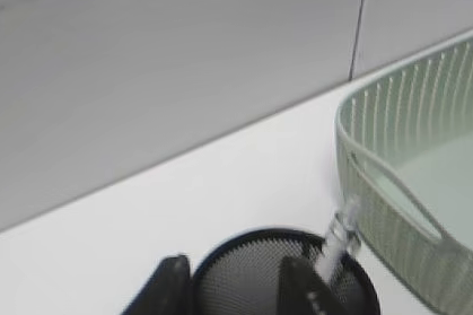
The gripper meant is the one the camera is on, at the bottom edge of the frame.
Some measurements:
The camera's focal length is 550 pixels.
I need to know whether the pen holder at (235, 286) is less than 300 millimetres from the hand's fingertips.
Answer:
Yes.
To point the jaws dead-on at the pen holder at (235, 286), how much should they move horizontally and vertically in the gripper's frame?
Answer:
Right by 3 millimetres, then down by 82 millimetres.
